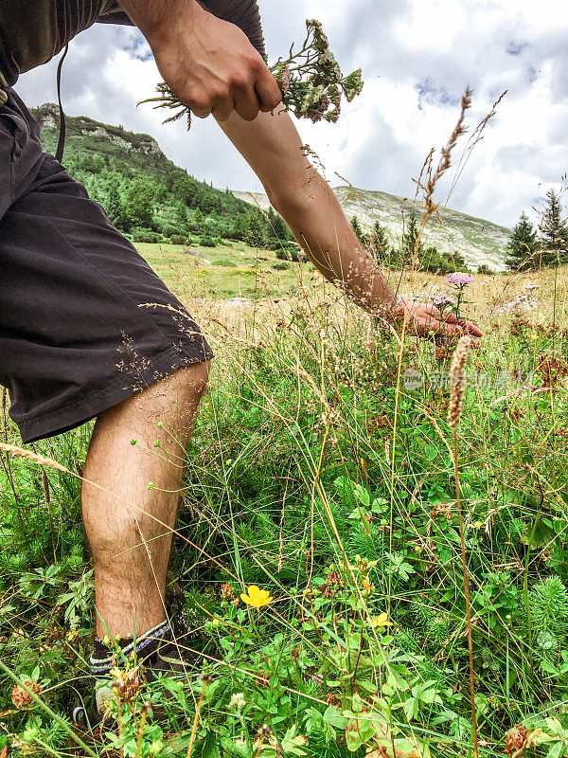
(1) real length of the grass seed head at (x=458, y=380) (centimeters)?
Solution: Roughly 6.0 cm.
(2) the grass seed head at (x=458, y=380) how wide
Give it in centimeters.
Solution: Roughly 0.9 cm.
